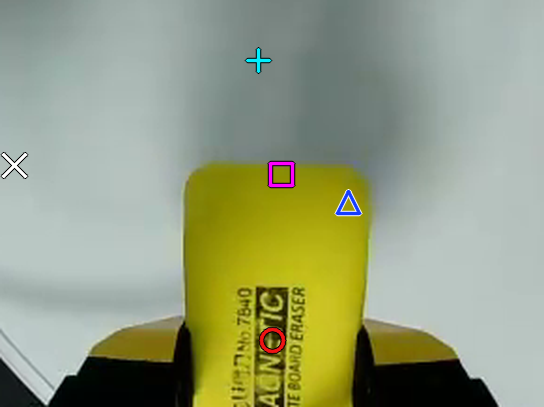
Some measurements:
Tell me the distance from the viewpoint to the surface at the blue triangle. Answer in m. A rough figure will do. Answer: 0.09
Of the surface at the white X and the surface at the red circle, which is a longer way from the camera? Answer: surface at the white X
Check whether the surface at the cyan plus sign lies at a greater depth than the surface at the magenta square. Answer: Yes.
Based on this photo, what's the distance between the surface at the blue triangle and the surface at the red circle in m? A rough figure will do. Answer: 0.04
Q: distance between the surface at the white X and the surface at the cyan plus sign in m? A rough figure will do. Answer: 0.13
